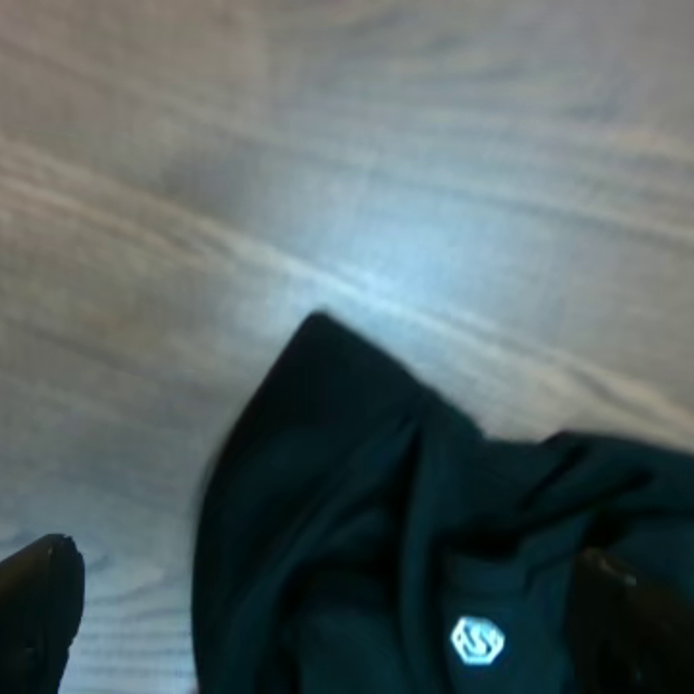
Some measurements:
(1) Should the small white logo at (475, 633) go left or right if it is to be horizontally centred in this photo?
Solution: left
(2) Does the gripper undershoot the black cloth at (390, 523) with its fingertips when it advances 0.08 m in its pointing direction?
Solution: yes
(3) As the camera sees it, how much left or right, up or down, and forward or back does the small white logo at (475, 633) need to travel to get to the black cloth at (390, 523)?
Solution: 0.031 m to the left, 0.035 m up, 0.033 m forward
